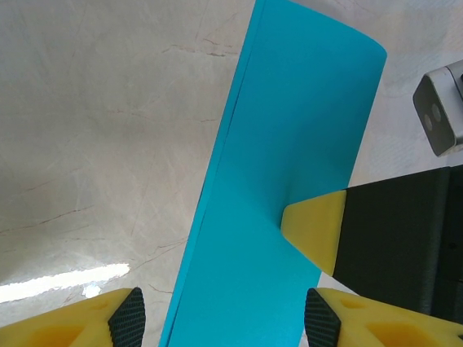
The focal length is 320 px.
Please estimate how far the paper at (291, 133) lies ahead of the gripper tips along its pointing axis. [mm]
~90 millimetres.

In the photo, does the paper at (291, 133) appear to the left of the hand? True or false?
False.

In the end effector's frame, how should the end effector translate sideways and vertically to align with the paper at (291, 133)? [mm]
35 millimetres to the right, 23 millimetres up.

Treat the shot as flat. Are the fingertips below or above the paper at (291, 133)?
Below.

